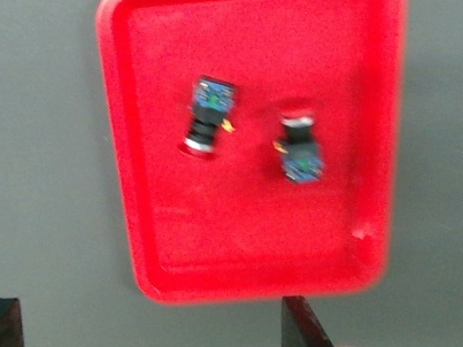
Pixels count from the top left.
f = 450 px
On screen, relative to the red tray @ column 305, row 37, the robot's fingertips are lower.
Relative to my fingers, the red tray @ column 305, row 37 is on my right.
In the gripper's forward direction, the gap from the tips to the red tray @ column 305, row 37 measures 262 millimetres.
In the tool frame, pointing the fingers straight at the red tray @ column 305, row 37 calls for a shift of 124 millimetres to the right and 152 millimetres up.
